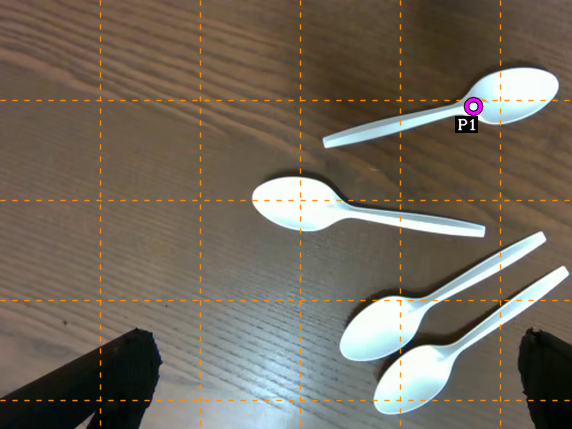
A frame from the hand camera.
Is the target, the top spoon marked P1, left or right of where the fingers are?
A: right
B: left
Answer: A
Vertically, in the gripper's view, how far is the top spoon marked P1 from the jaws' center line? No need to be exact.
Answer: up: 2 cm
